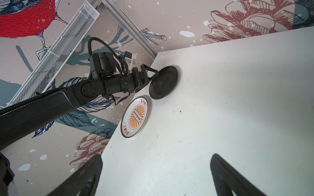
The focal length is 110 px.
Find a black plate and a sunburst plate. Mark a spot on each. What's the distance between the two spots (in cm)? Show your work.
Black plate: at (163, 82), depth: about 46.2 cm
Sunburst plate: at (135, 117), depth: about 49.4 cm
Offset across the image: about 19.1 cm
Depth offset = 49.4 - 46.2 = 3.2 cm
Straight-line distance = sqrt(offset across the image^2 + depth offset^2) = sqrt(19.1^2 + 3.2^2) = 19.4 cm
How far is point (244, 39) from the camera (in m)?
0.314
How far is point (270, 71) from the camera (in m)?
0.240
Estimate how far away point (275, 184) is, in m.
0.170
